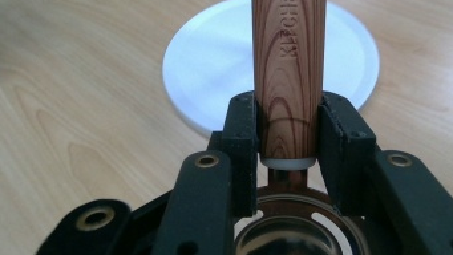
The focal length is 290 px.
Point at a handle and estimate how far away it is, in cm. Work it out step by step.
Position in the image: (288, 33)
Edges: (254, 58), (323, 58)
Size in pixels = 323 - 254 = 69 px
Real size ~ 2.3 cm
Depth = focal length * real size / size in pixels = 290 * 2.3 / 69 = 9.7 cm
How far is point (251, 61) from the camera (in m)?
0.278
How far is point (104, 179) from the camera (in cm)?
21.9
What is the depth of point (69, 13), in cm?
35.7
